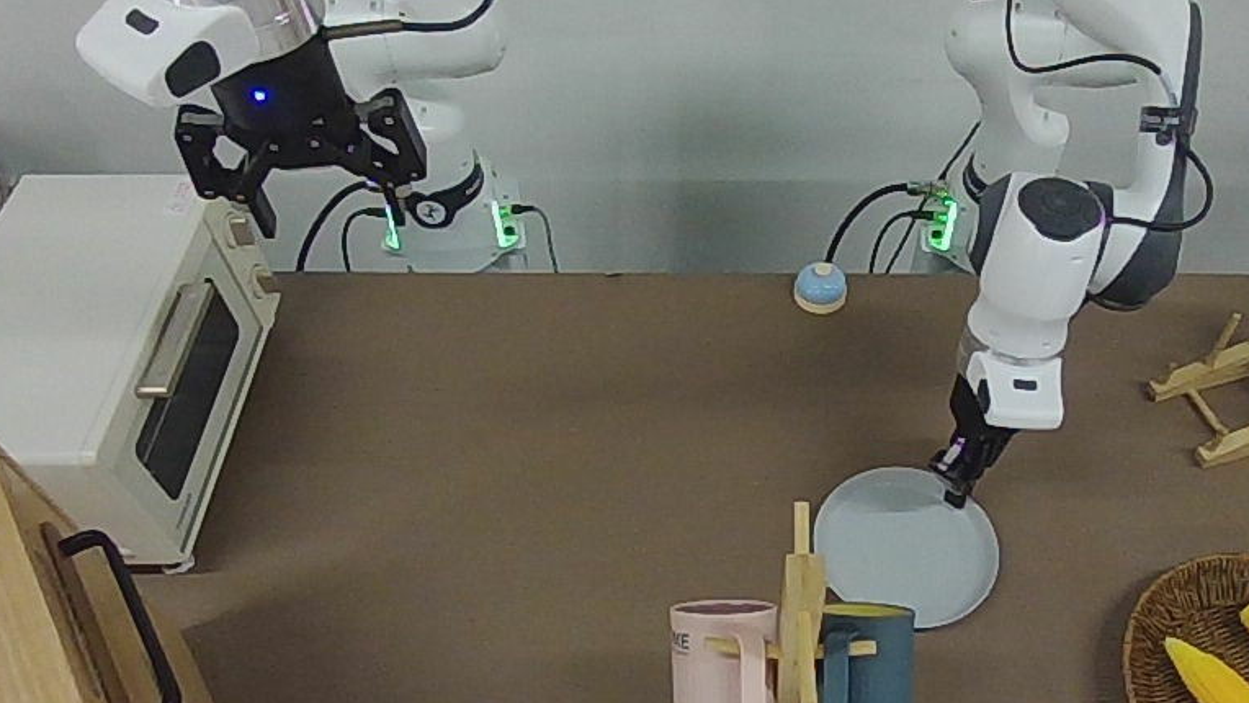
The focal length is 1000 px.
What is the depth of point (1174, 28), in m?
0.83
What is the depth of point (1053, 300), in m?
0.83
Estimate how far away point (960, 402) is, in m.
0.94
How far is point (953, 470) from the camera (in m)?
0.96
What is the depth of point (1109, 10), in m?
0.83
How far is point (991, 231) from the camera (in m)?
0.87
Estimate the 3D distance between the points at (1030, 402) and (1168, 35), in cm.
32.3
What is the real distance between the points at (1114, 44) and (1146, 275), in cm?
19.9
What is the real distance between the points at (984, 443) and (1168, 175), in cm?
28.6
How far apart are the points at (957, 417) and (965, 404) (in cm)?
1.9
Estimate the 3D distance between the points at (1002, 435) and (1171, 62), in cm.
34.7
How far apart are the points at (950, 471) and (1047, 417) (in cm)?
12.6
